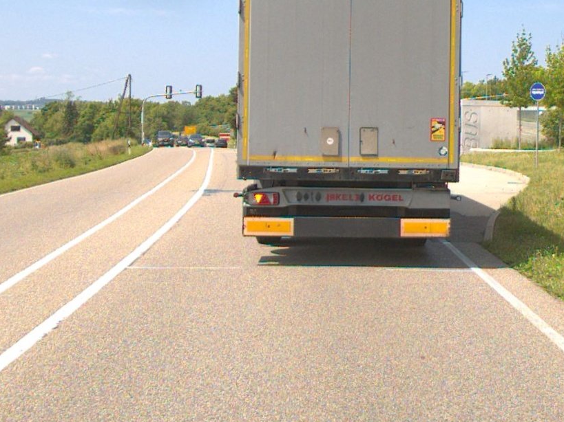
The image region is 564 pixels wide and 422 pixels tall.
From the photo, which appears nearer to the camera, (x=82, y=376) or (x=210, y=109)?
(x=82, y=376)

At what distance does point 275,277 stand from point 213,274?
26.4 inches

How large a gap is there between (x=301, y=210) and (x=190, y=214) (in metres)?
7.15

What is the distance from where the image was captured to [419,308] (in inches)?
381

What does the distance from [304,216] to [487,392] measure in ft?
22.3

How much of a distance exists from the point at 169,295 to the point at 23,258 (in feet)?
12.2

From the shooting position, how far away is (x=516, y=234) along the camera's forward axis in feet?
52.2

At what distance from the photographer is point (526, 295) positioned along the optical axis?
34.5 ft

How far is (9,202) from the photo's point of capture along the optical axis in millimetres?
25360

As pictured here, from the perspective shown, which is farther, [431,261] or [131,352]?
[431,261]

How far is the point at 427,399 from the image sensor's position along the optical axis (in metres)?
6.27

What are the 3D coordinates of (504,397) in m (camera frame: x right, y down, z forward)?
(1.28, 1.03, 6.42)

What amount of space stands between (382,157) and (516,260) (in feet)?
7.77

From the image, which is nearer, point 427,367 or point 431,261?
point 427,367

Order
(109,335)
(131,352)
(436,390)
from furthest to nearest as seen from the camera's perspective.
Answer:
(109,335) > (131,352) > (436,390)

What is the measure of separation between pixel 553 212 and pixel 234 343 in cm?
1190

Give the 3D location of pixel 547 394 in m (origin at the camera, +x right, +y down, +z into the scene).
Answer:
(1.57, 1.04, 6.56)

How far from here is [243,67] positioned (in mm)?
11927

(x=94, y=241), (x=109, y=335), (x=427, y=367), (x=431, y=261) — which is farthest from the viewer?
(x=94, y=241)

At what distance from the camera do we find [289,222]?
12372 millimetres

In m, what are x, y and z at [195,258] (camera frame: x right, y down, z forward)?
(-1.02, 0.54, 13.26)

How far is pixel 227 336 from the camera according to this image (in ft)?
27.5

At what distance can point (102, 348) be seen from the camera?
25.8 feet
